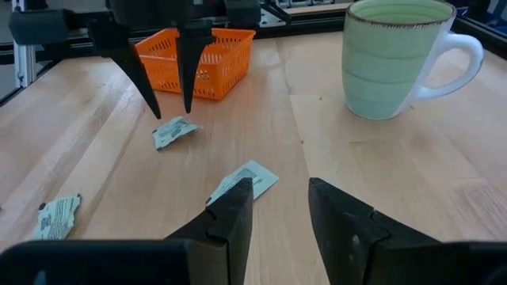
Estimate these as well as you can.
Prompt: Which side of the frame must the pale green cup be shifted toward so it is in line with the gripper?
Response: left

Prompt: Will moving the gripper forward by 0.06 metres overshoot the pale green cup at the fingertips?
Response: no

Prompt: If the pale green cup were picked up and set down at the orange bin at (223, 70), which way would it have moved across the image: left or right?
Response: left

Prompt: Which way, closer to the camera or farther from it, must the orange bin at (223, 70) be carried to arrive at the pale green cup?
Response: closer

